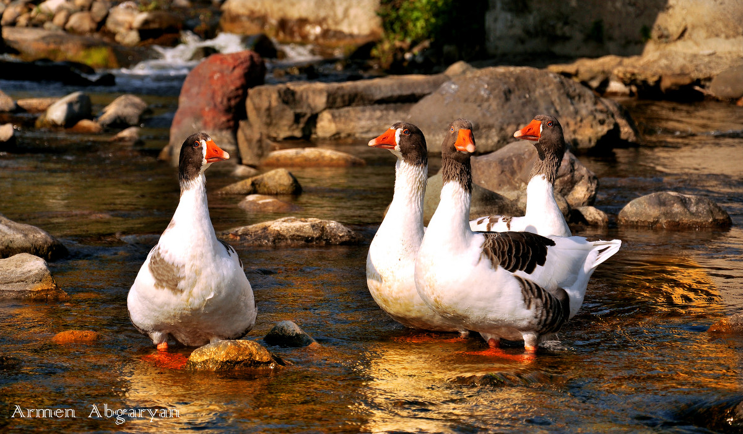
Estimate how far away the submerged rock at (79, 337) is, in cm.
602.7
